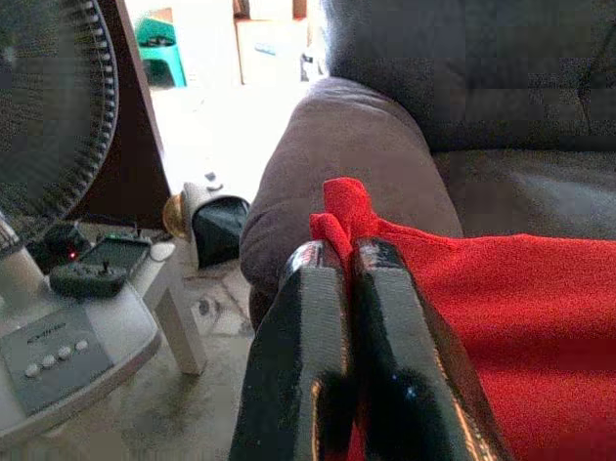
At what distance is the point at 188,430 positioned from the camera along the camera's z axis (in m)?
0.812

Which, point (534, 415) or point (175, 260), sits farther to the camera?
point (175, 260)

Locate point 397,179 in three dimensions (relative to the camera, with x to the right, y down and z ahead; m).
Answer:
(0.109, -0.062, 0.482)

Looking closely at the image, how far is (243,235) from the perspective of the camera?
436 mm

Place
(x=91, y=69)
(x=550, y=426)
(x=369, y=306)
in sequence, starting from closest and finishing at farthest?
(x=369, y=306) < (x=550, y=426) < (x=91, y=69)

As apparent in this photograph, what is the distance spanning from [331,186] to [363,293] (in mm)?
41

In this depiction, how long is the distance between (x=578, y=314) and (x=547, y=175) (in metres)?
0.704

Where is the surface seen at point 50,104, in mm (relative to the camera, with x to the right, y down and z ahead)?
(-246, -121, 374)

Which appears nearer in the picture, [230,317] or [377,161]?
[377,161]

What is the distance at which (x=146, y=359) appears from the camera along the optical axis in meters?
0.530

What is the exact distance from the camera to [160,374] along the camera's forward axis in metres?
0.908

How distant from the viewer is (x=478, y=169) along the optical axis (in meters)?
0.733

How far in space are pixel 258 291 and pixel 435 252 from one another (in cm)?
35.9

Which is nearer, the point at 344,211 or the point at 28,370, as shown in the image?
the point at 344,211

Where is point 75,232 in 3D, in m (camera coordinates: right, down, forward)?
(-0.416, 0.005, 0.700)

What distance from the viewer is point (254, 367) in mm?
61

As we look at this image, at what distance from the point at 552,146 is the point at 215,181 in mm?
820

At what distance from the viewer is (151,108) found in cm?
108.4

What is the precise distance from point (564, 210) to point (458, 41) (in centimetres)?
38.9

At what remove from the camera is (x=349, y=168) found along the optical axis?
47.5 cm

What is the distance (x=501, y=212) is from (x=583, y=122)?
385mm

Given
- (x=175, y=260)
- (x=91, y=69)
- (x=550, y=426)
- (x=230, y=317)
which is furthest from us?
(x=230, y=317)

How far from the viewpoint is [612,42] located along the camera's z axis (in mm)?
765
